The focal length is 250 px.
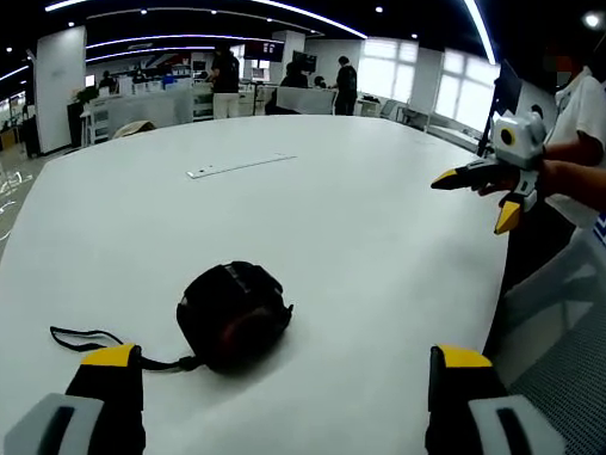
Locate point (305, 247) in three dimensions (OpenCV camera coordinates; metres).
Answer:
(0.004, 0.028, 0.348)

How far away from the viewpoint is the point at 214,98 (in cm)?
273.3

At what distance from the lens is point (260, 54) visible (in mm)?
3151

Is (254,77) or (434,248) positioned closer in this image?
(434,248)

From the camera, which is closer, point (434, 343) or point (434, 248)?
point (434, 343)

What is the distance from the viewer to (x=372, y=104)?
207.99 inches

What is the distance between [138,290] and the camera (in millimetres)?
238

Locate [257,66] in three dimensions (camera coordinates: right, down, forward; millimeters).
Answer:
(-704, -2555, 3367)

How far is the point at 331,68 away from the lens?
6193 millimetres

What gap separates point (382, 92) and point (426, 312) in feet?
22.28

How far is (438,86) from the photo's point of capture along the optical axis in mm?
4598

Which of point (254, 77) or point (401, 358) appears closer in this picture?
point (401, 358)

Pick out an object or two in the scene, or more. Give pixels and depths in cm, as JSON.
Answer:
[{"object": "tape measure", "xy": [234, 314], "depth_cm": 15.8}]

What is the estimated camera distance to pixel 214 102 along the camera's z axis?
2772 mm

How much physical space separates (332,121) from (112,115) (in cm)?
118.7

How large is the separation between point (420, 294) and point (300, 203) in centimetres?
25.8

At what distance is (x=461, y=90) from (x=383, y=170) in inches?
224.97

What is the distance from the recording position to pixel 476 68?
3.75 metres
